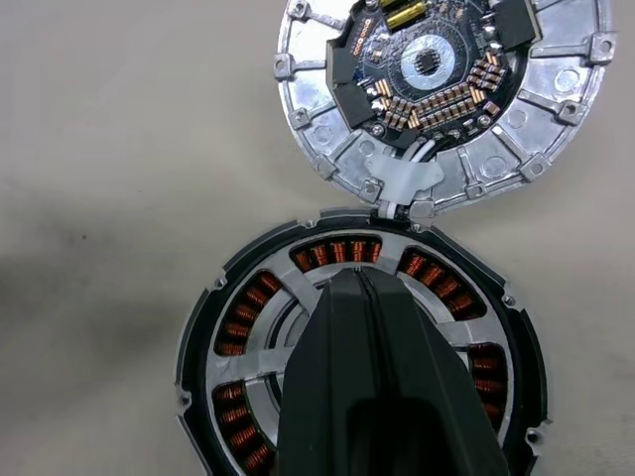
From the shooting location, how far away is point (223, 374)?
111mm

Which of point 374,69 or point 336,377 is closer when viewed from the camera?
point 336,377

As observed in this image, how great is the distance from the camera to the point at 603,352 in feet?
0.37

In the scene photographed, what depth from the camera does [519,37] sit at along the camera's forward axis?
0.334 feet

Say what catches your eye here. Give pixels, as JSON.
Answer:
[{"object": "spoked rotor", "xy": [298, 333]}]

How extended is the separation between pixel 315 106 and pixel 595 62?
7.4 cm

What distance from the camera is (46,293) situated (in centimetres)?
15.9

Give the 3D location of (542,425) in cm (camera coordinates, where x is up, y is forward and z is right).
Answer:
(-4.6, 9.7, 5.7)

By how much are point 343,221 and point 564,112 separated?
0.06 meters

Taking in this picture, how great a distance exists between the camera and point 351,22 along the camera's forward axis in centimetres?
11.2

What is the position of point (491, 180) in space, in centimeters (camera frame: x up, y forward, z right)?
(1.6, 10.6, 4.9)

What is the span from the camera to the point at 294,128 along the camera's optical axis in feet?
0.39

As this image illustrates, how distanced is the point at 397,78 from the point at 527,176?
0.04m

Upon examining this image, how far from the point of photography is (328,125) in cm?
11.7

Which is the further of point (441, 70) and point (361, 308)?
point (441, 70)

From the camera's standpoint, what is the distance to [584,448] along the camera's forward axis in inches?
4.19

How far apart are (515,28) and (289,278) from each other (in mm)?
90

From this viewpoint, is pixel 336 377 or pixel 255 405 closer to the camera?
pixel 336 377
